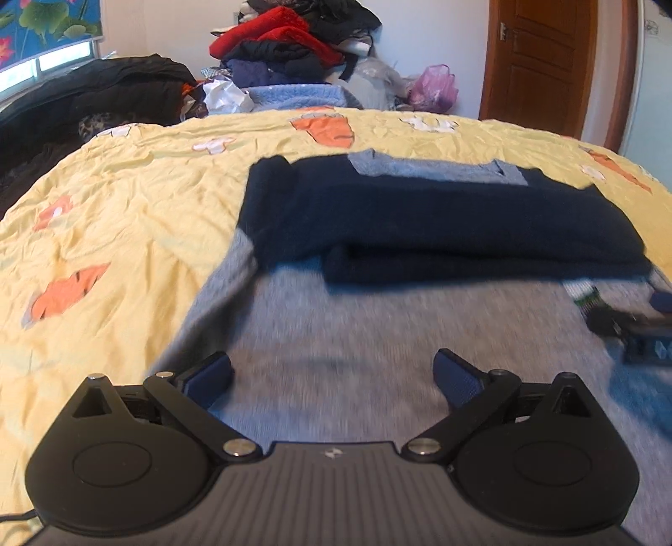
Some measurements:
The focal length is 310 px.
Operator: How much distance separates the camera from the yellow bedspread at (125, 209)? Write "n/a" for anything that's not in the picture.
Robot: 267mm
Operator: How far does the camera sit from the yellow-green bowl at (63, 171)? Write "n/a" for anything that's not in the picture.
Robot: n/a
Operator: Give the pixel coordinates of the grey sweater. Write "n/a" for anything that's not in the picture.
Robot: (336, 336)
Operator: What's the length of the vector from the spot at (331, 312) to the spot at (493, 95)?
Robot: 2336mm
